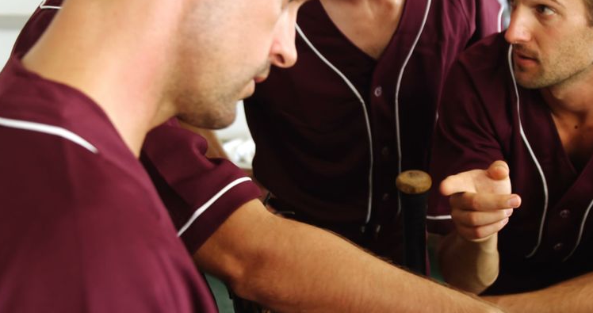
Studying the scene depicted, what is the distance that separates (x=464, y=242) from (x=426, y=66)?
410mm

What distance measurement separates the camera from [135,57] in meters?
0.82

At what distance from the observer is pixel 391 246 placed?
1.86m

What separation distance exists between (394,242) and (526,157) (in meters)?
0.40

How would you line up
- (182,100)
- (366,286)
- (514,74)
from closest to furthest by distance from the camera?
(182,100) < (366,286) < (514,74)

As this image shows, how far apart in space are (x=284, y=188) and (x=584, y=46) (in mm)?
719

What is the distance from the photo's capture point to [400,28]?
1689 millimetres

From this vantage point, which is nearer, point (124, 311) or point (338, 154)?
point (124, 311)

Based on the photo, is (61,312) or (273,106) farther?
(273,106)

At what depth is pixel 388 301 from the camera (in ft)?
3.77

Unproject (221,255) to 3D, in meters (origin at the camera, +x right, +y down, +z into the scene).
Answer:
(-0.11, 0.15, 1.20)

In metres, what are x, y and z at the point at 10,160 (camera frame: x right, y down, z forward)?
(-0.25, 0.00, 0.73)

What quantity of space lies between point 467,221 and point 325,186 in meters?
0.48

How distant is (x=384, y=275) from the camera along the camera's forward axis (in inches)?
46.0

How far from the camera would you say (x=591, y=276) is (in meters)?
1.55

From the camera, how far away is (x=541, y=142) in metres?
1.58

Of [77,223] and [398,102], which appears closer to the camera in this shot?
[77,223]

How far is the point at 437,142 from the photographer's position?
163 centimetres

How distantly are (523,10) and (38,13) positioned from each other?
869mm

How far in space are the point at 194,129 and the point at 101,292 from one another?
1.24 metres

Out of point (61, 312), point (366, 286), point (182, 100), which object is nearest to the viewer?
point (61, 312)

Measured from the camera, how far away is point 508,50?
5.32 ft

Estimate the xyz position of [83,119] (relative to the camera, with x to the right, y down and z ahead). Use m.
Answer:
(-0.20, -0.03, 0.76)
